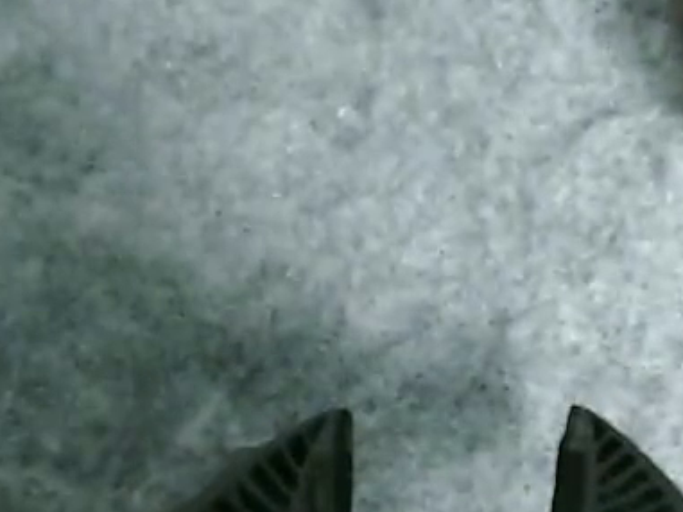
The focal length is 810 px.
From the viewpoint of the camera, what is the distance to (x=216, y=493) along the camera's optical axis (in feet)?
0.335

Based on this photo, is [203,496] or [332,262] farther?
[332,262]

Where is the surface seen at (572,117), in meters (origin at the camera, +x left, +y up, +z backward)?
(-0.041, 0.025, -0.141)

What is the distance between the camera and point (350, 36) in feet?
0.476

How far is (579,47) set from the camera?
14.4 cm

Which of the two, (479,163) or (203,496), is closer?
(203,496)

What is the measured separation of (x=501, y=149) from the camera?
141 millimetres

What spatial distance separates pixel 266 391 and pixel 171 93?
2.12 inches

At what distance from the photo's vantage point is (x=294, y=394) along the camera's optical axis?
0.134 meters

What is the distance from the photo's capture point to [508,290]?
0.446 ft

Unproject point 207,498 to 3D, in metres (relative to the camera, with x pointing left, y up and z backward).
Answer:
(0.017, -0.030, -0.102)

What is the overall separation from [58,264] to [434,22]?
0.077m

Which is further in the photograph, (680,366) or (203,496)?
(680,366)

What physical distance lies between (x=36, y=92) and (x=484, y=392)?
92 mm

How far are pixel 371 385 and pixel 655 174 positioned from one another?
62 mm

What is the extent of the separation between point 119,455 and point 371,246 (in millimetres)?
53

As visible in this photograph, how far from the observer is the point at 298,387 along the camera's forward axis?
0.134 m

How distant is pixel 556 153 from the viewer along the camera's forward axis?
14.0cm

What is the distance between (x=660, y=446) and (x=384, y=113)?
2.92 inches

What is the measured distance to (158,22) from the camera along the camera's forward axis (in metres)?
0.146

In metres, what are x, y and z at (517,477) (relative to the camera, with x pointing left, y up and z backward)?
(-0.029, -0.037, -0.130)
